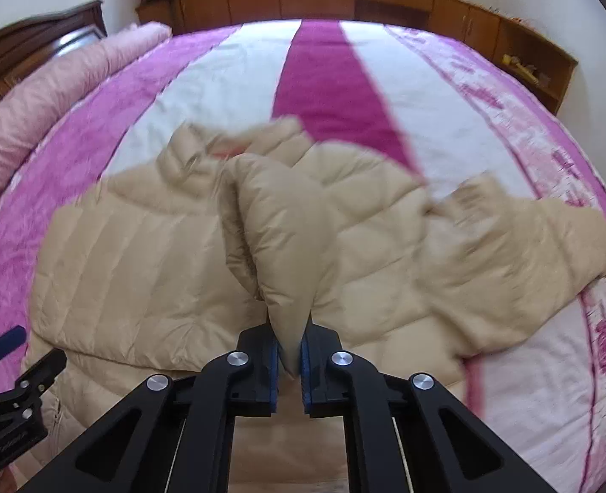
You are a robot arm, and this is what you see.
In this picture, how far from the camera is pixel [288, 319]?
Roughly 9.5 centimetres from the viewpoint.

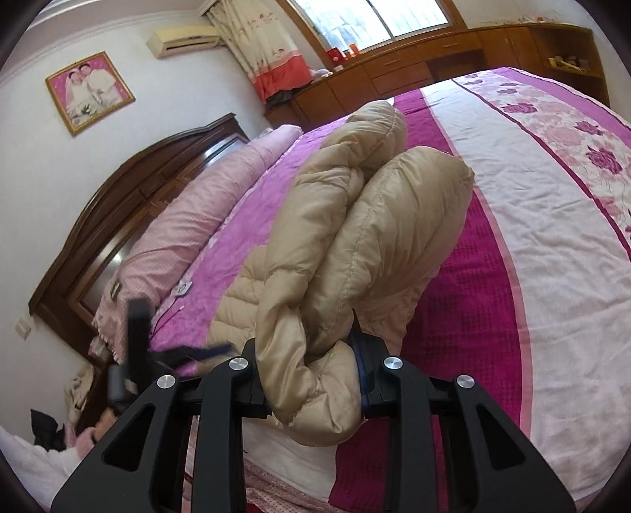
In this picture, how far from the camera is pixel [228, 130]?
Roughly 178.5 centimetres from the viewpoint.

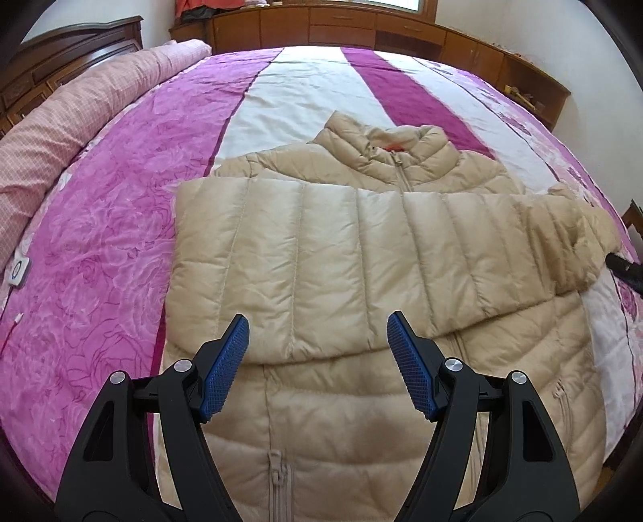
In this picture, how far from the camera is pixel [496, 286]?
Roughly 16.1 centimetres from the viewpoint.

